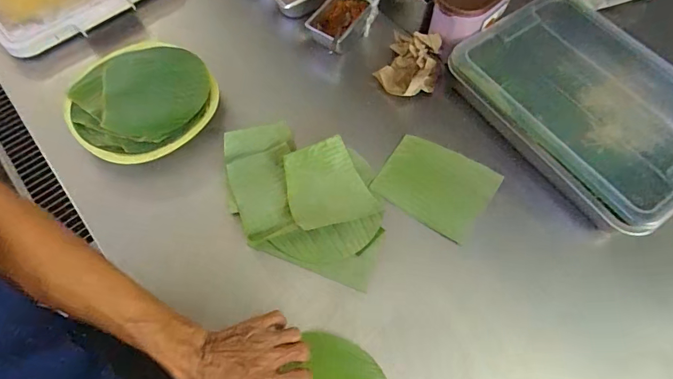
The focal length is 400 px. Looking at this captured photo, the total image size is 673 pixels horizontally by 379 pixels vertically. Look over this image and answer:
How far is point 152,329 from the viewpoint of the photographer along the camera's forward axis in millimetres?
418

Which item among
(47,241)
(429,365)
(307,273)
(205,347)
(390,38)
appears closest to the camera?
(47,241)

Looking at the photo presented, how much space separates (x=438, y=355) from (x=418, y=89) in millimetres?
431

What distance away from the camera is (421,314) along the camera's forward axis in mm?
556

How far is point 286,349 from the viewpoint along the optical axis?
46.7 centimetres

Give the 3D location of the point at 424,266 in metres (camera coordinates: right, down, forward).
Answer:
(0.129, 0.113, 0.591)

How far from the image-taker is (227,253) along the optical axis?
0.589 meters

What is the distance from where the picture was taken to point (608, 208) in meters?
0.584

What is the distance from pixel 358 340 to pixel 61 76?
2.359ft

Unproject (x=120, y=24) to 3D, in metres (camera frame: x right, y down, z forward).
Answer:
(-0.438, -0.335, 0.808)

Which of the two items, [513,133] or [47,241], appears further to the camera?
[513,133]

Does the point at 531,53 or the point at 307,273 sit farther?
the point at 531,53

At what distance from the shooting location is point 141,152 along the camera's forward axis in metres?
0.630

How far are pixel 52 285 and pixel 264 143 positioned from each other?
14.46 inches

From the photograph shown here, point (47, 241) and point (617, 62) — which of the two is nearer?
point (47, 241)

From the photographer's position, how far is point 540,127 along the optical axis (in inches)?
25.29

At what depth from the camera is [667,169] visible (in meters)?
0.585

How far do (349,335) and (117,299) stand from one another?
0.964 feet

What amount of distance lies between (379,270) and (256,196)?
8.59 inches

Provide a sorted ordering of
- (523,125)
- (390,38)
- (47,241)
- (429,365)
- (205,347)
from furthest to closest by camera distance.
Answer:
(390,38)
(523,125)
(429,365)
(205,347)
(47,241)

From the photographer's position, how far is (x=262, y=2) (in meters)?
0.932

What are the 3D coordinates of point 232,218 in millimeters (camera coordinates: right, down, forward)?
(-161, 45, 617)

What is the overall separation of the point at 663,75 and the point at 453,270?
18.63 inches
